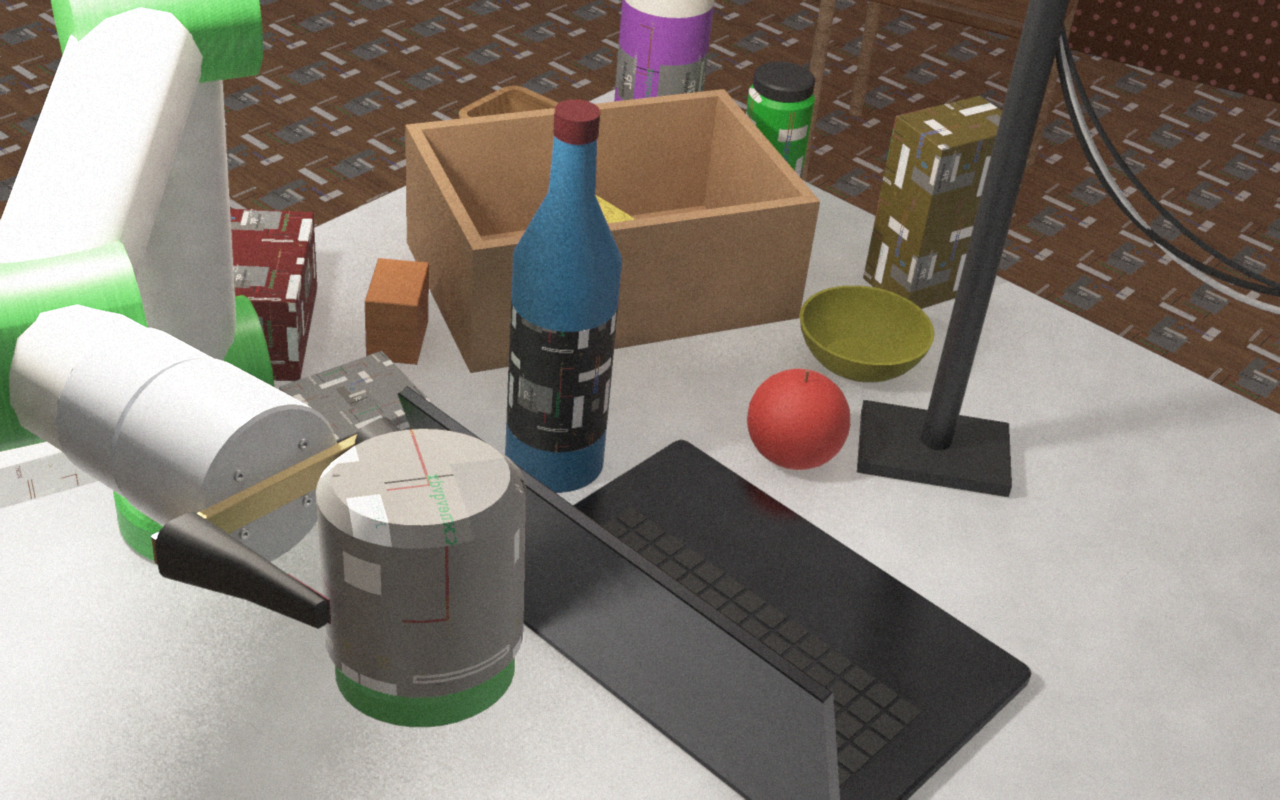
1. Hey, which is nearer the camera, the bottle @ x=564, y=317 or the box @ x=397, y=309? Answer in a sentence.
The bottle is closer.
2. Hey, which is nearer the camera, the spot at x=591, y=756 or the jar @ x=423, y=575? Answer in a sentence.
The jar @ x=423, y=575 is closer.
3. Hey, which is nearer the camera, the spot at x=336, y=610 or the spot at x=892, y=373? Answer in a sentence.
The spot at x=336, y=610 is closer.
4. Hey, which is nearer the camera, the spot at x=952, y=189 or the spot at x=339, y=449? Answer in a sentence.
The spot at x=339, y=449 is closer.
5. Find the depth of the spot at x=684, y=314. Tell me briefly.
135.7 cm.
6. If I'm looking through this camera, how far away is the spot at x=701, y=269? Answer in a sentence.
I'd estimate 133.3 cm.
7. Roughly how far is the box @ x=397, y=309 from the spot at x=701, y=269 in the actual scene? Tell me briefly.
Estimated: 25.3 cm.
